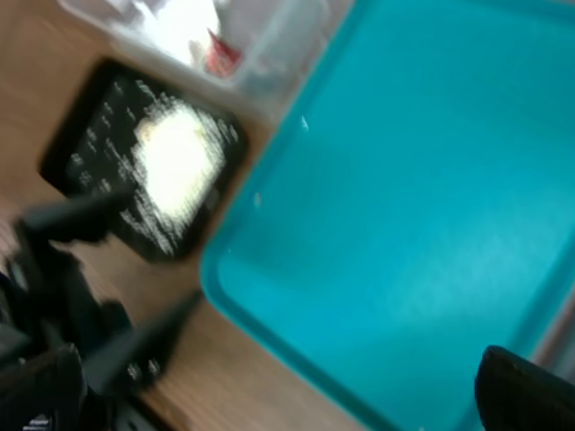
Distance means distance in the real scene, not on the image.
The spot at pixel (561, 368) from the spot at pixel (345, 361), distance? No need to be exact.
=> Looks like 17 cm.
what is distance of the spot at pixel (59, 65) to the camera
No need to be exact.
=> About 64 cm from the camera.
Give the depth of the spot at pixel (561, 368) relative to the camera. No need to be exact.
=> Its depth is about 28 cm.
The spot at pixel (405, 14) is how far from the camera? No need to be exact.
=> 43 cm from the camera.
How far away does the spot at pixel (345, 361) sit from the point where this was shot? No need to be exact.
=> The spot at pixel (345, 361) sits about 38 cm away.
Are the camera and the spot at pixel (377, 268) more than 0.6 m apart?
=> Nope
